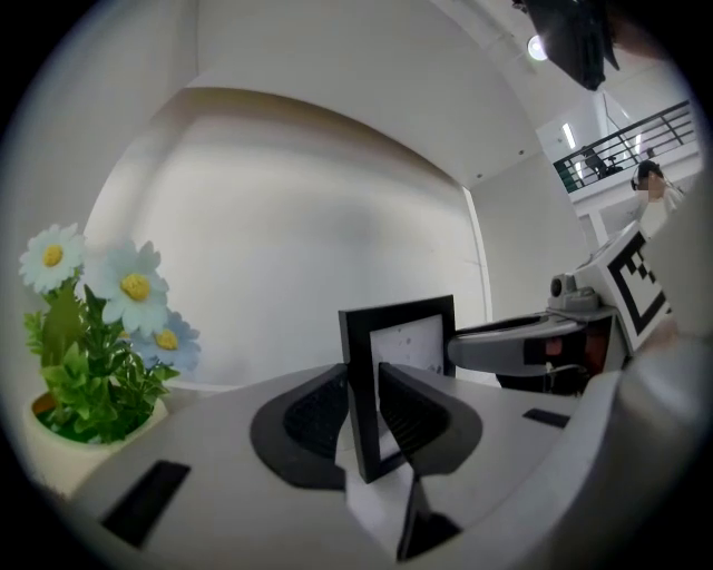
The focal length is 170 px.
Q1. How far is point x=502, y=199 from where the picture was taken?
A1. 32.3 centimetres

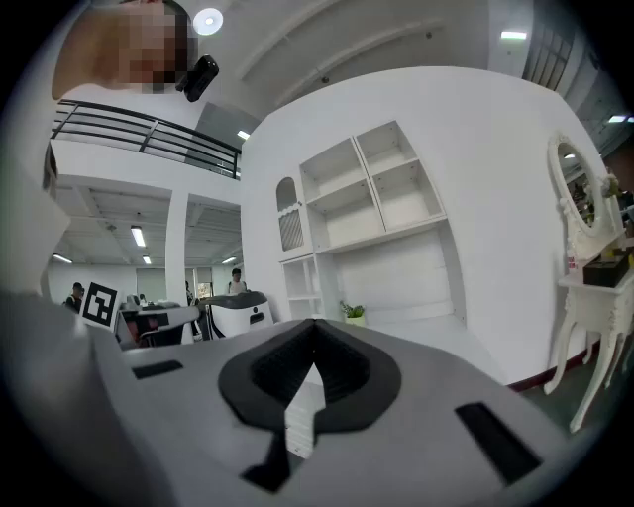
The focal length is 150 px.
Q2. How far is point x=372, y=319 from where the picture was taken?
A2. 86.5 centimetres

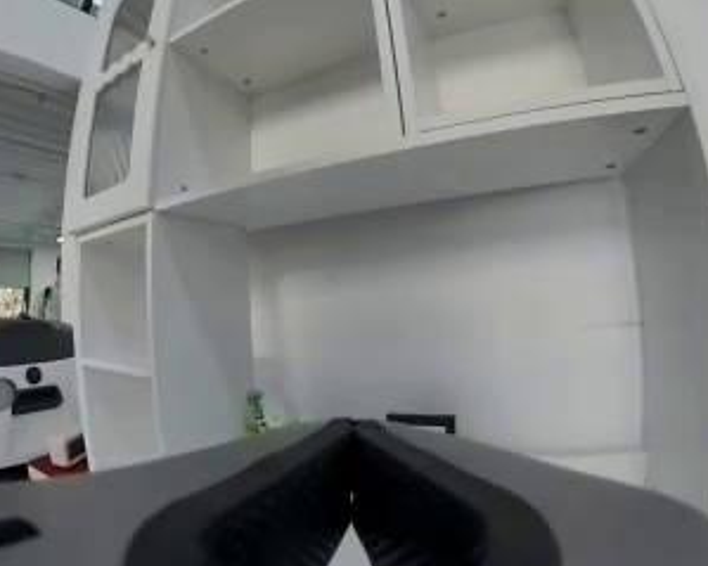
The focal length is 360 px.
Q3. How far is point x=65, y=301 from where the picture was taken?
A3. 133.9 centimetres

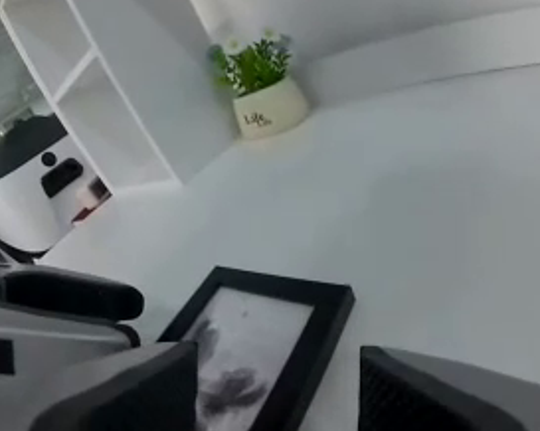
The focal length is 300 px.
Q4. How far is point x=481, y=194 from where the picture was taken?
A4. 18.6 centimetres

